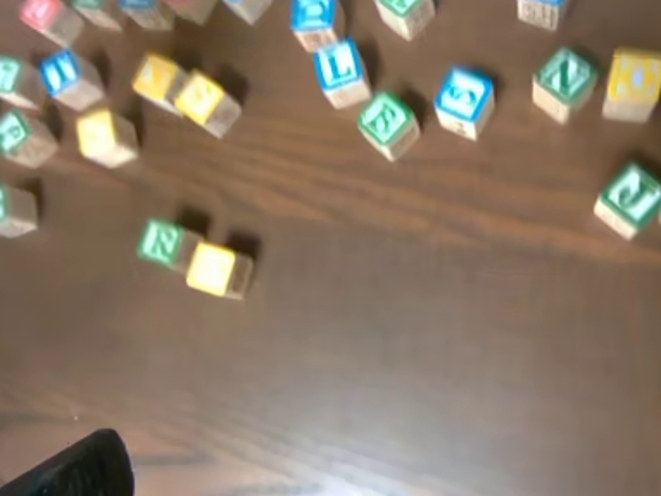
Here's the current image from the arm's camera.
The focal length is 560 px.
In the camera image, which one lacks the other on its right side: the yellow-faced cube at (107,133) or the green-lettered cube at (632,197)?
The green-lettered cube
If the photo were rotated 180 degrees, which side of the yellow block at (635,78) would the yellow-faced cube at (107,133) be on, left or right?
Right
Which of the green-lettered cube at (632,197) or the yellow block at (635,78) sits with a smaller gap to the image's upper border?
The yellow block
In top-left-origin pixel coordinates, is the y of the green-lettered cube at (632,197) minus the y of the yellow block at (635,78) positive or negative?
Positive
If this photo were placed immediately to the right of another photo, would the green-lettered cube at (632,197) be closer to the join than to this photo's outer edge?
No
